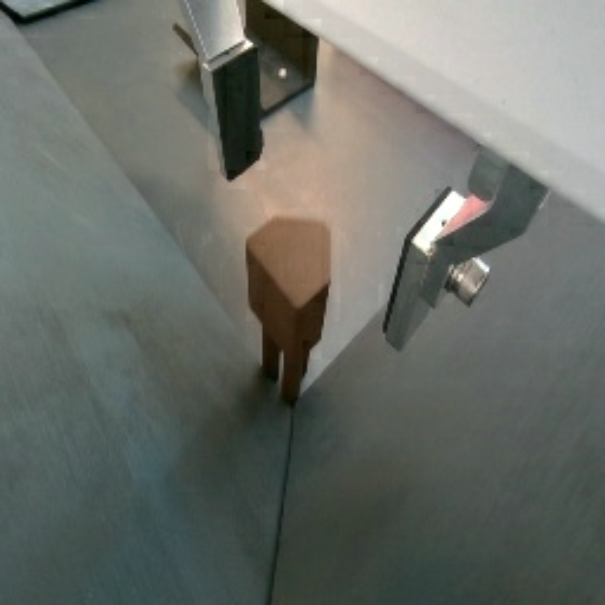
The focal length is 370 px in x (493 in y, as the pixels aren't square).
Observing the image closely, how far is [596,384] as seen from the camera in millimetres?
128

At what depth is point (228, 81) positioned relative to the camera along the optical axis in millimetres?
137

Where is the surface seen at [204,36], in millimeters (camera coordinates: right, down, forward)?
(-32, -70, 128)

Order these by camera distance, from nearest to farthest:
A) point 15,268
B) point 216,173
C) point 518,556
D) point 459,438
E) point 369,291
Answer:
point 518,556, point 459,438, point 15,268, point 369,291, point 216,173

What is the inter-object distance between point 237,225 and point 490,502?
25.2cm

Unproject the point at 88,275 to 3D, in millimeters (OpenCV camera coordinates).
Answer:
(-111, -11, 196)

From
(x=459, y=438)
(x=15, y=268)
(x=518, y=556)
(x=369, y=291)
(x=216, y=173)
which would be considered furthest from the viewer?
(x=216, y=173)

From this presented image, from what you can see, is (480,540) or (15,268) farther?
(15,268)

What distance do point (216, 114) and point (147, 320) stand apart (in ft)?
0.330

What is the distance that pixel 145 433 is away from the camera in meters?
0.151

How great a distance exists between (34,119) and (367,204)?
27.8cm

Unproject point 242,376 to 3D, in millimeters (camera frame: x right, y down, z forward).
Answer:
(-33, 34, 225)

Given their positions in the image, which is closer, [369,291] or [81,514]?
[81,514]

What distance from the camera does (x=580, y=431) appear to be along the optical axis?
0.118 metres

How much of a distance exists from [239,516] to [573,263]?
0.188 meters

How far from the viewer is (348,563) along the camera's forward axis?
129 mm

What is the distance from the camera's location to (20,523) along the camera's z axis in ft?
0.342

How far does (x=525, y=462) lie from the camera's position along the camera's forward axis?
0.121 metres

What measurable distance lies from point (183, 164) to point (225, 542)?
11.09 inches

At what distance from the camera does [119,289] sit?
0.672 feet

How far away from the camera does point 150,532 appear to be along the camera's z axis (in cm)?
12.5

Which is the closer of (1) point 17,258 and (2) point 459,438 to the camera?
(2) point 459,438

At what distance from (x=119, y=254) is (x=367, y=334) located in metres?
0.167
